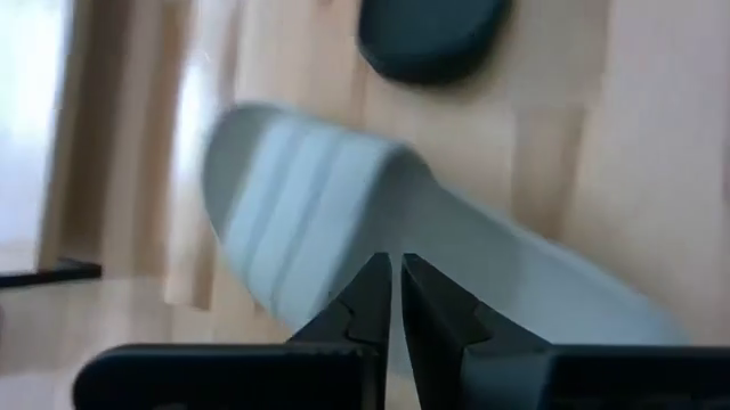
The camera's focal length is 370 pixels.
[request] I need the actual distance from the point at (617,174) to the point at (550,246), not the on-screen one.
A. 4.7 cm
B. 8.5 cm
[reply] A. 4.7 cm
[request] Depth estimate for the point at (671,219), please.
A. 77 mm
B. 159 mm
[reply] B. 159 mm
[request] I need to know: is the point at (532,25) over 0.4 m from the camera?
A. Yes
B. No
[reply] B. No
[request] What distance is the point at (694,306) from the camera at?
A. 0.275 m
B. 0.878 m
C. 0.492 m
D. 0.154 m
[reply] D. 0.154 m
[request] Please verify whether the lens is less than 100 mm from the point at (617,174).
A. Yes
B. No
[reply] B. No
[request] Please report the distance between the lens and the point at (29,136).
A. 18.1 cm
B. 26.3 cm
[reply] B. 26.3 cm
